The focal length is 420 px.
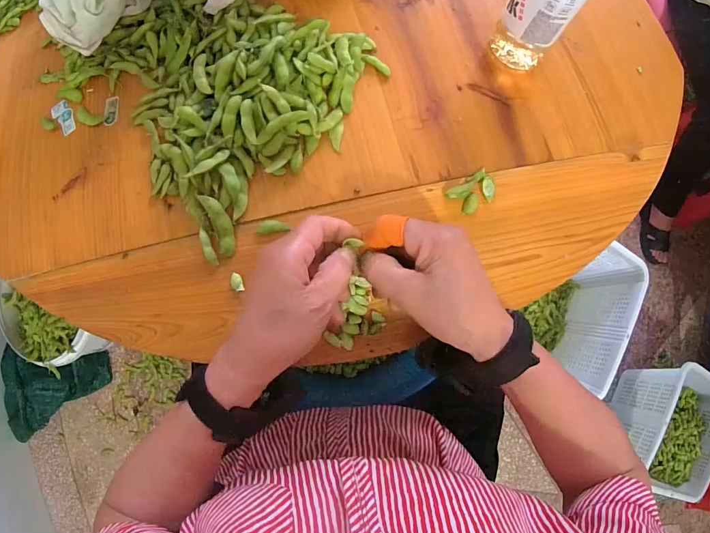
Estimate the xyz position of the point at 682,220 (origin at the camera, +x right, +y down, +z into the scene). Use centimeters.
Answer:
(117.1, -14.4, 115.8)

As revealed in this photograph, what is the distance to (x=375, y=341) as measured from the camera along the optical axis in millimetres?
361

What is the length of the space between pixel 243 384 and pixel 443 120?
300 millimetres

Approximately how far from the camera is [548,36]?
327 mm

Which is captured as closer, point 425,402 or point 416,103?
point 416,103

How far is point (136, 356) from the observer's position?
1081 mm

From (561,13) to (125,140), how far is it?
43.8 centimetres

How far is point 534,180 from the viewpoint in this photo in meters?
0.39

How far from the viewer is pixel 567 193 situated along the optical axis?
1.267ft

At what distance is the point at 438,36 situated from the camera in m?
0.40

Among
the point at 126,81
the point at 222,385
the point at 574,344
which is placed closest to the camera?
the point at 222,385

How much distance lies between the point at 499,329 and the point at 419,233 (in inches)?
3.42

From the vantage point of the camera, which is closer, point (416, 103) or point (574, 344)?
point (416, 103)

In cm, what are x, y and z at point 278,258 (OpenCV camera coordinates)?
(-5.1, -0.5, 27.5)

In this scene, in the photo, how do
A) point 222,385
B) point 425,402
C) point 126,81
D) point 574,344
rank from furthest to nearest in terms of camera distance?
point 574,344 > point 425,402 > point 126,81 > point 222,385

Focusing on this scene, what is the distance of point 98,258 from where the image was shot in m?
0.35

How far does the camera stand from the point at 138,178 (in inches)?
14.34

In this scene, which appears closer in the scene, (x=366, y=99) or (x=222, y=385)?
(x=222, y=385)

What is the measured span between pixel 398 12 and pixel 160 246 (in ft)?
1.15

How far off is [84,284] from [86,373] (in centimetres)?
88.6

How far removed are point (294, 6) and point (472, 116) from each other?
0.23 metres

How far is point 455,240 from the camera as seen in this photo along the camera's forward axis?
0.29 meters

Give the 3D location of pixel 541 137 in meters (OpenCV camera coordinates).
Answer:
(0.195, -0.131, 0.391)
